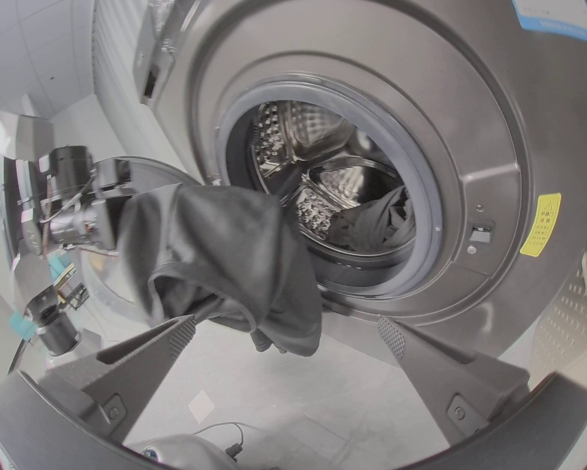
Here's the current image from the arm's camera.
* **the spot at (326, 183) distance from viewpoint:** 23 in
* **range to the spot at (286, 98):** 6 in
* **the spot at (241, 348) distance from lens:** 25 in
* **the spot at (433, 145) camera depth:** 4 in
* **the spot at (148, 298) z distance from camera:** 5 in
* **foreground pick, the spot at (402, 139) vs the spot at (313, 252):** The spot at (402, 139)
